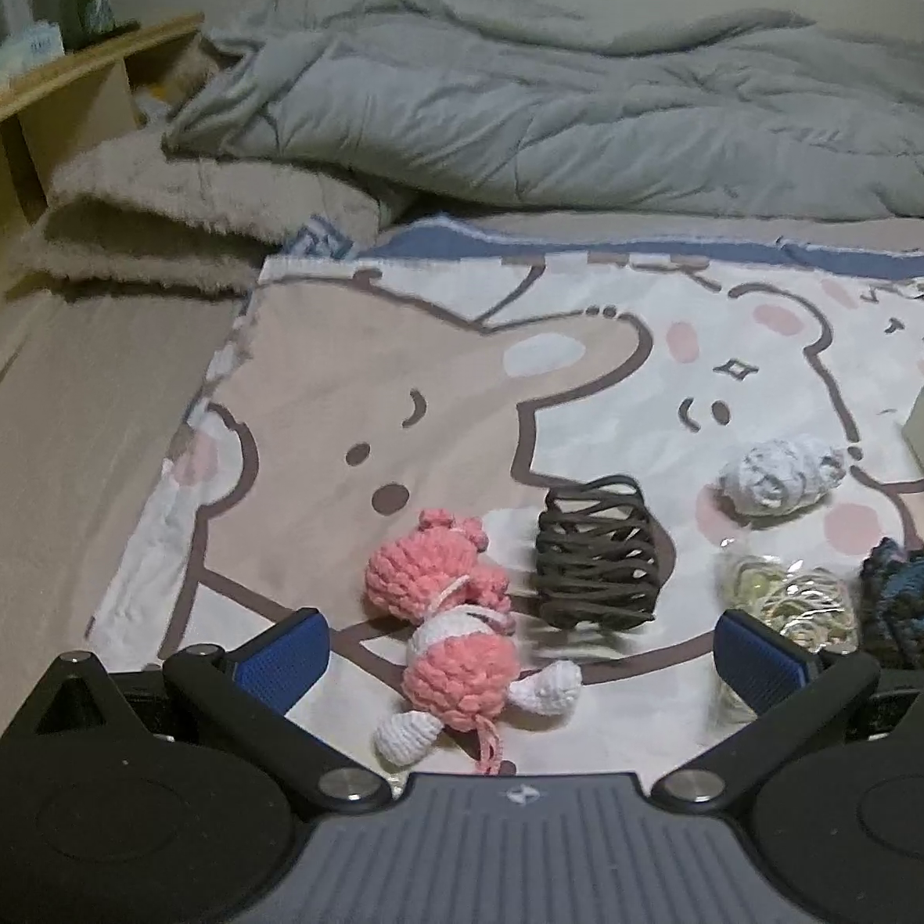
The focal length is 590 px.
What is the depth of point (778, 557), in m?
0.327
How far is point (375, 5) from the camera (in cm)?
63.2
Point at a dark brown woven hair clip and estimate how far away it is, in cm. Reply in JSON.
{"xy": [595, 551], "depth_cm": 29.8}
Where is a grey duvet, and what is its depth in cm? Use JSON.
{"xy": [602, 110], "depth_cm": 62.8}
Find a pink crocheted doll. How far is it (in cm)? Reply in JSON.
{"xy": [445, 627], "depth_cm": 26.6}
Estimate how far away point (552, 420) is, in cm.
40.9
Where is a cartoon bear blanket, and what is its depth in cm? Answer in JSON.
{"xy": [382, 392], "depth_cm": 43.5}
